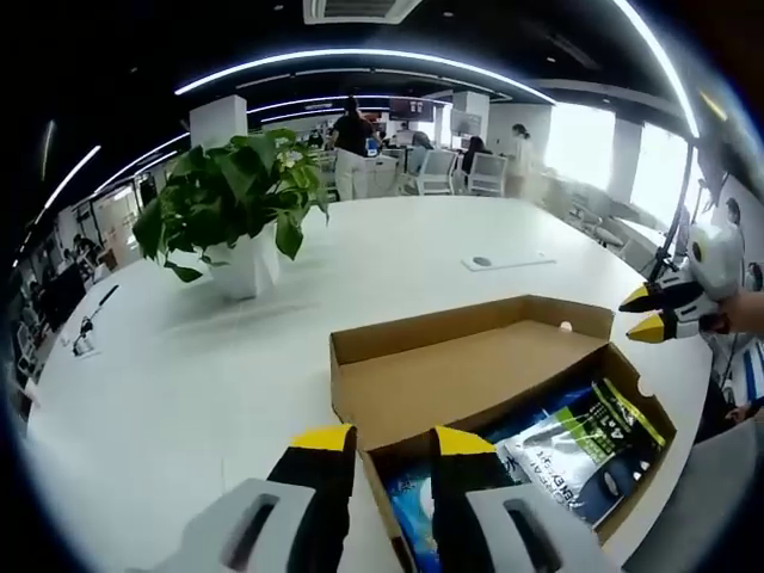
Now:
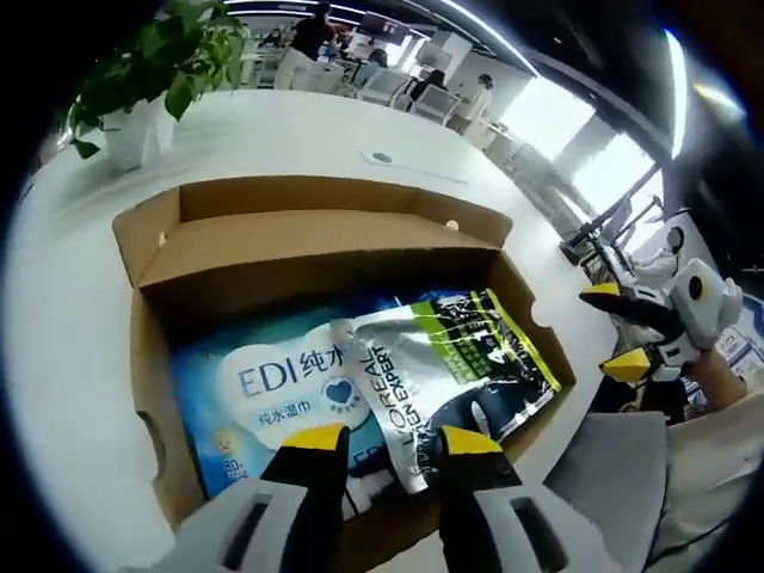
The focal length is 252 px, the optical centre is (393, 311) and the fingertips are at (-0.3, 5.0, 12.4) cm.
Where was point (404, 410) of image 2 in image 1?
[562, 491]
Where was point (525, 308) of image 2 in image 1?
[633, 384]
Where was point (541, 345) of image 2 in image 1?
[648, 412]
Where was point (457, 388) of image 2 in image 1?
[595, 467]
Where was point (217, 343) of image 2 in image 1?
[417, 471]
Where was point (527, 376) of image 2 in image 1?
[639, 441]
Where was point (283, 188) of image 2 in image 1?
[425, 326]
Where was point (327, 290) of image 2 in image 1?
[500, 419]
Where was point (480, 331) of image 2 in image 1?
[604, 417]
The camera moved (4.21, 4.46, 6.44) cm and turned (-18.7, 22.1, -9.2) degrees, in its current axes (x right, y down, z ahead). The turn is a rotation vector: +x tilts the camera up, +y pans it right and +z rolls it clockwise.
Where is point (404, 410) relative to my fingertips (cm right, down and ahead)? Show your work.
Match in image 1: (562, 491)
Lens distortion: too large to triangulate
Estimated depth ≈ 13.5 cm
Right of the camera ≈ 0.6 cm
Down from the camera ≈ 5.6 cm
Offset = (right, down, depth) − fingertips = (0.6, 5.6, 13.5) − (-0.3, 5.0, 12.4) = (0.9, 0.6, 1.1) cm
Between the fingers? maybe
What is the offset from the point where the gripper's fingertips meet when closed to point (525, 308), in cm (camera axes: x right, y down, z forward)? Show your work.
Match in image 1: (633, 384)
Lens distortion: too large to triangulate
Estimated depth ≈ 21.7 cm
Right of the camera ≈ 12.6 cm
Down from the camera ≈ -0.3 cm
Offset = (right, down, depth) − fingertips = (12.6, -0.3, 21.7) − (-0.3, 5.0, 12.4) = (12.9, -5.3, 9.3) cm
Between the fingers? no
